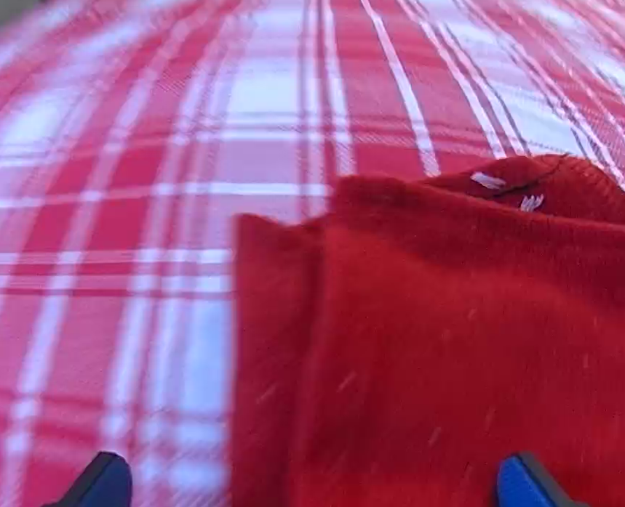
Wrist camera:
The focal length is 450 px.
Input: Of the red knit sweater @ (x=507, y=358) and the red-and-white plaid bedspread @ (x=48, y=240), which has the smaller depth? Answer in a sentence.
Output: The red knit sweater is closer.
Input: Please report the distance between the lens and the spot at pixel (x=230, y=277). Tell me briefly.
Output: 17.0 centimeters.
Input: Report the depth value at the white neck label @ (x=531, y=203). Answer in a sentence.
Output: The depth is 16.8 centimeters.
Input: I'm trying to tell which is farther from the camera, the spot at pixel (x=138, y=144) or the spot at pixel (x=260, y=373). Answer in a sentence.
Output: The spot at pixel (x=138, y=144) is the farther one.
Input: Where along the depth axis is the spot at pixel (x=177, y=88), counting from the camera? Tell me briefly.
Output: About 27.2 centimeters from the camera.
